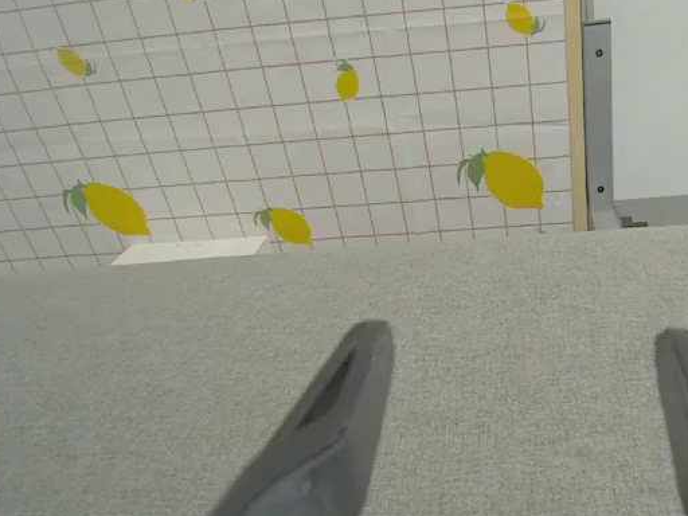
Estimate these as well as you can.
**I need to know if the point at (73, 251) is closer than 50 centimeters to the camera.**
no

**Which one is less deep in the scene, the point at (620, 247) or the point at (522, 432)?**
the point at (522, 432)

**How far into the scene is the point at (407, 343), counting from the camera?**
32.7 centimeters

**Need depth of the point at (186, 319) from the camera.**
39.7 centimeters

**Looking at this photo, is the point at (437, 11) farther from the camera than the point at (356, 362)?**
yes

**Let me check the distance from the point at (522, 432) to the point at (620, 247).**
17.4 centimeters

